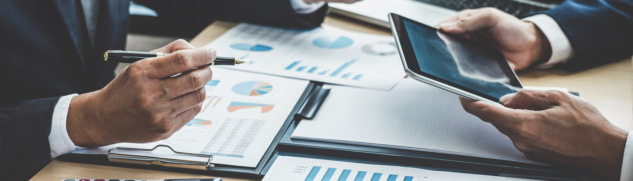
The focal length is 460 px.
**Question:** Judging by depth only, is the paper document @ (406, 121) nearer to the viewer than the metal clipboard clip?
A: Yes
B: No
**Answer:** B: No

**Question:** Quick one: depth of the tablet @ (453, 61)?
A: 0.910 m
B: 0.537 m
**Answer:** B: 0.537 m

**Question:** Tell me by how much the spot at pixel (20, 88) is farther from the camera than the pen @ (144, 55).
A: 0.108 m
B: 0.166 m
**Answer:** A: 0.108 m

